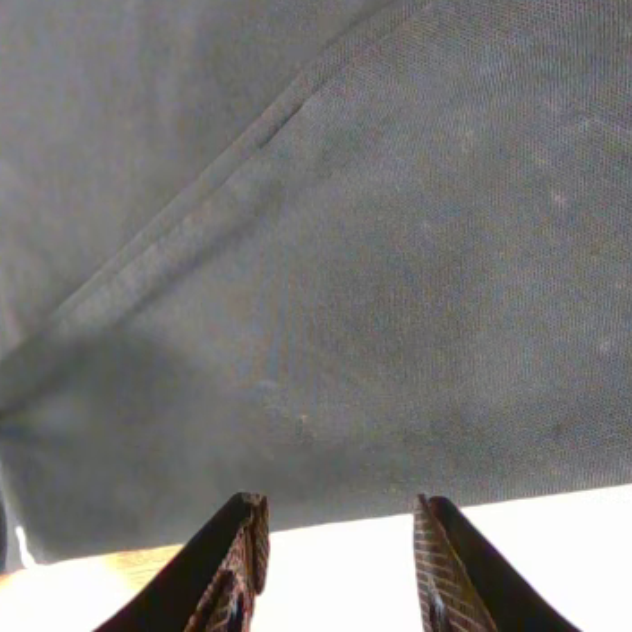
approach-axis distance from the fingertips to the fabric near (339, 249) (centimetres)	11.5
